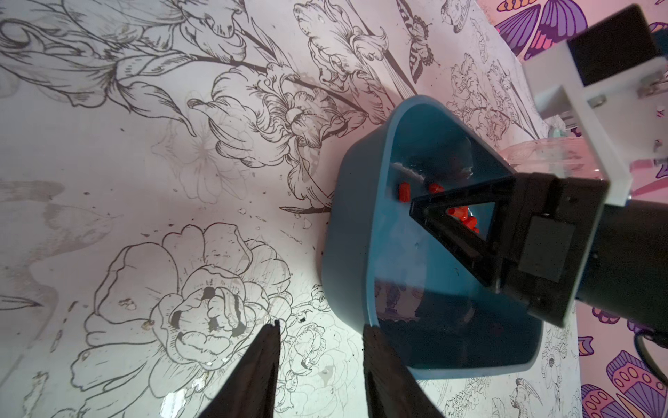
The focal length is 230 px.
Q: Pixel x=413, y=293 or pixel x=223, y=158, farther from camera? Return JSON.
A: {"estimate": "pixel x=413, y=293"}
Q: camera distance: pixel x=84, y=278 less than pixel x=347, y=347? Return JSON.
A: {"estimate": true}
Q: What is the depth value of pixel x=71, y=227? Give it in centimeters. Return JSON.
A: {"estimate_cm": 11.1}
Q: If I'm looking through this camera, how far away is pixel x=124, y=80? Give it in centimeters. Return JSON.
A: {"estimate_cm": 12.6}
